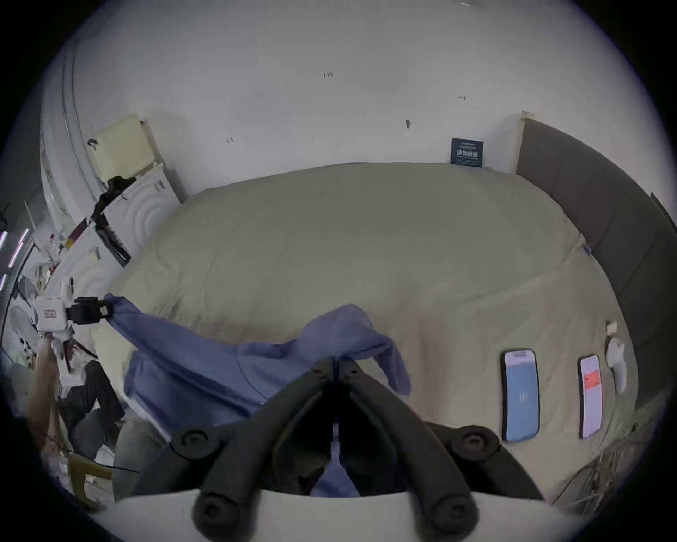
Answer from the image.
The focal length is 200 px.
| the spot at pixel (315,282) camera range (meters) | 0.398 |
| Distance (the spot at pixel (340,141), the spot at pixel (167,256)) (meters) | 0.937 |
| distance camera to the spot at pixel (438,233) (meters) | 0.439 |
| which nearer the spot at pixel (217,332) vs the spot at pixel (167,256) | spot at pixel (217,332) |
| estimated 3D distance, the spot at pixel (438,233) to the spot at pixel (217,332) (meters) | 0.539 |
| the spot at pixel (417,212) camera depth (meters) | 0.511 |
